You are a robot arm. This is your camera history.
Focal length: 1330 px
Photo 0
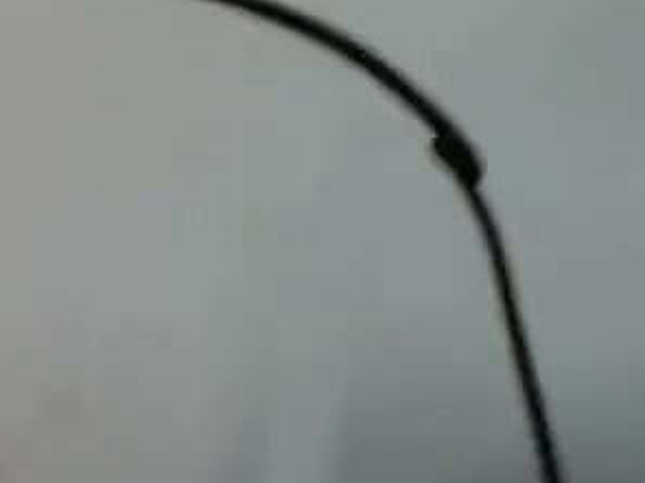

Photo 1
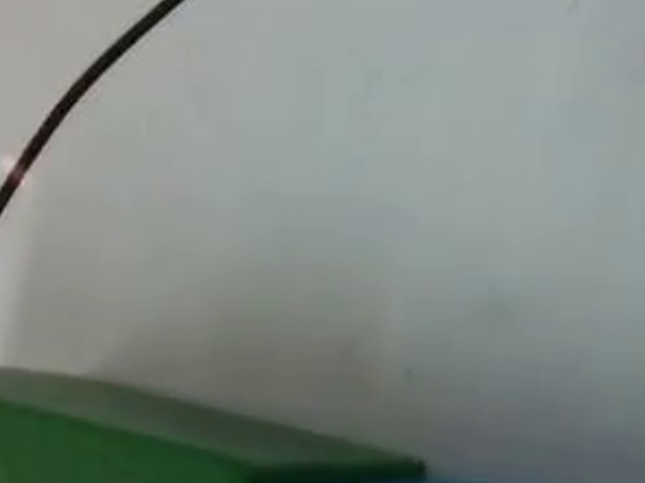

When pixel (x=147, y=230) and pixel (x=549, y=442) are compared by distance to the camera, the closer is pixel (x=549, y=442).
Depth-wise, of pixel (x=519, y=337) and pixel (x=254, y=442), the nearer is pixel (x=254, y=442).
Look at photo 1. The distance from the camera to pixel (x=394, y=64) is 0.183 metres.
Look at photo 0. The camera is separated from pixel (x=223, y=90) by 0.177 metres.
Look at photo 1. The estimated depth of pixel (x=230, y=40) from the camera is 0.193 metres.
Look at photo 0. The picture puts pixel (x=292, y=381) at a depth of 0.167 metres.
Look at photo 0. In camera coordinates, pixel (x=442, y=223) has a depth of 0.164 metres.
